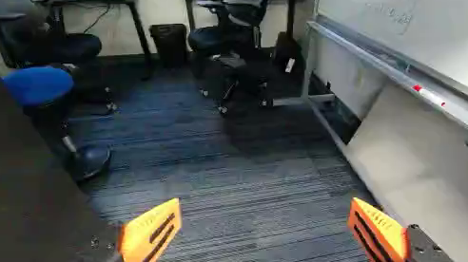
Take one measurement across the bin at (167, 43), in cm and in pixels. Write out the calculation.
True size ≈ 44.5 cm
Edges: (167, 24), (167, 66)
Size in pixels = 66 − 24 = 42 px
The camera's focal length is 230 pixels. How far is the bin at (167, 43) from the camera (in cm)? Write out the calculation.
Depth = focal length × true size ÷ size in pixels = 230 × 44.5 ÷ 42 = 243.7 cm
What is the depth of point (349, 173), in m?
1.391
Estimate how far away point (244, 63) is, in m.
1.789
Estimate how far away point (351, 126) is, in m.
1.725
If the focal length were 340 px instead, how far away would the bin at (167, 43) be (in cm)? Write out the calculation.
Depth = focal length × true size ÷ size in pixels = 340 × 44.5 ÷ 42 = 360.2 cm
